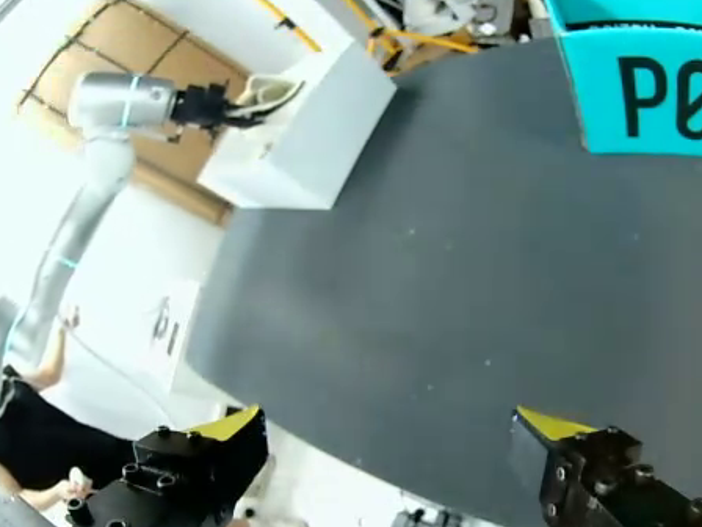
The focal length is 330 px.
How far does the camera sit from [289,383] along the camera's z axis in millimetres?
438

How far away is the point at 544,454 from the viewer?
0.069 metres

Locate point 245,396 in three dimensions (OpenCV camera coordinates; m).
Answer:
(-0.180, 0.212, 0.498)

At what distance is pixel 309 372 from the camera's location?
1.380 ft

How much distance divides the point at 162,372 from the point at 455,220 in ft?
4.332

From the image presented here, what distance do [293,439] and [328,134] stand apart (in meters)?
1.345

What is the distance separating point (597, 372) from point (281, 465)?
1.553 meters

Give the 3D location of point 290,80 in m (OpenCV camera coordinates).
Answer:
(-0.124, -0.352, 0.564)

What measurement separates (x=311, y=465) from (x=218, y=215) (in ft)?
3.920

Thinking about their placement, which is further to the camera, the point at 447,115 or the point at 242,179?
the point at 242,179

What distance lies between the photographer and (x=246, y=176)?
0.541 meters

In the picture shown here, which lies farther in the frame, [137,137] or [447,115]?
[137,137]

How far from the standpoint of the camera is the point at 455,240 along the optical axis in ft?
1.169

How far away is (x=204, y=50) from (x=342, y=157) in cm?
147.5

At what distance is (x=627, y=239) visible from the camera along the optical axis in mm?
227

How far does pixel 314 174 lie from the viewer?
1.664ft

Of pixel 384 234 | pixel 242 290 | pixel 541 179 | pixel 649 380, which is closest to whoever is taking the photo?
pixel 649 380

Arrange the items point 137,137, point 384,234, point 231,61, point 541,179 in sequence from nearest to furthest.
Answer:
point 541,179
point 384,234
point 137,137
point 231,61

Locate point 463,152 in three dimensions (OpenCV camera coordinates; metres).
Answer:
(0.143, -0.149, 0.405)

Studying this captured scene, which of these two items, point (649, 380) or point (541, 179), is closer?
point (649, 380)

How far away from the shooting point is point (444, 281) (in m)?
0.344

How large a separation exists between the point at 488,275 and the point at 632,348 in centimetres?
16.1

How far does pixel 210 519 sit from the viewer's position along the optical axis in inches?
2.39
